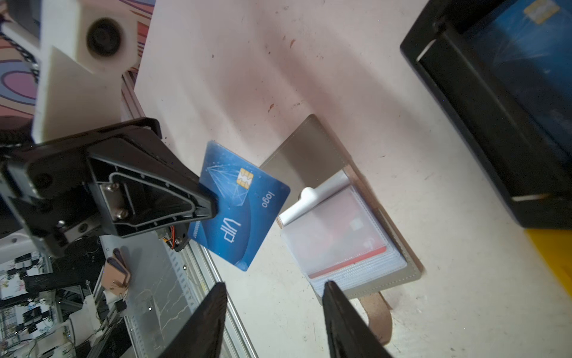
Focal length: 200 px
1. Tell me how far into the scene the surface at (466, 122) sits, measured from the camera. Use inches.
Approximately 4.3 inches.
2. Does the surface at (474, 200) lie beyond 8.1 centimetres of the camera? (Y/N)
Y
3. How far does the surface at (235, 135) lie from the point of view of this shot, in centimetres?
Depth: 26.7 centimetres.
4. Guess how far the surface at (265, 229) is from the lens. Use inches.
I'd say 5.1 inches.
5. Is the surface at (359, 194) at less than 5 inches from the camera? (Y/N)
N
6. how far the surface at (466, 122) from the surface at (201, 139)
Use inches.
Straight line: 11.9 inches.
